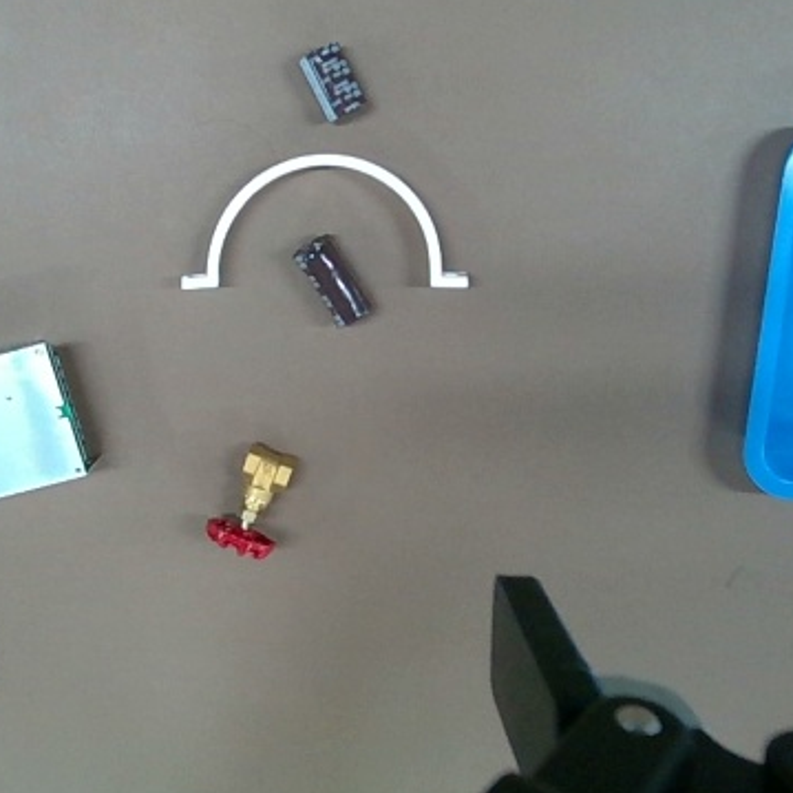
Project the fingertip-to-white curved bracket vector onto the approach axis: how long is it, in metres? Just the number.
0.431
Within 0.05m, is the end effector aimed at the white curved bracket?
No
